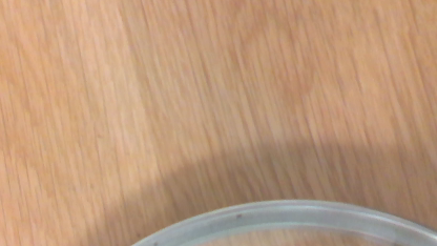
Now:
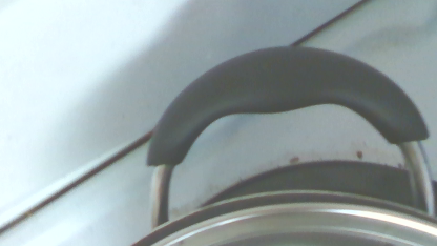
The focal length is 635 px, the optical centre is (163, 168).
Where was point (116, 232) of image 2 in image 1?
out of view
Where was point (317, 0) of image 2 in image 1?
out of view
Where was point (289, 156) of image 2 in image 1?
out of view
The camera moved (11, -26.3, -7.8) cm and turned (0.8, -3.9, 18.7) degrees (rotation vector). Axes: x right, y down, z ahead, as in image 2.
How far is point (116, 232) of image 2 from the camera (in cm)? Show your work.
In image 1: out of view, so can't triangulate
Depth ≈ 27.3 cm
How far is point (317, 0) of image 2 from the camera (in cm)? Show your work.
In image 1: out of view, so can't triangulate
Depth ≈ 25.2 cm
